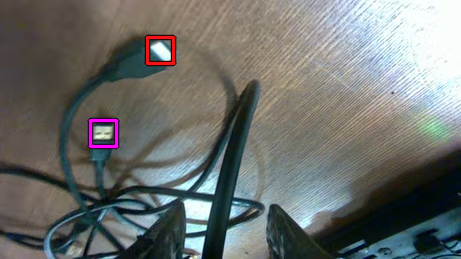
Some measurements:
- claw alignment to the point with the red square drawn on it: 4.1 centimetres to the left, then 5.6 centimetres up
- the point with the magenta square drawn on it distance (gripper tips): 13.2 centimetres
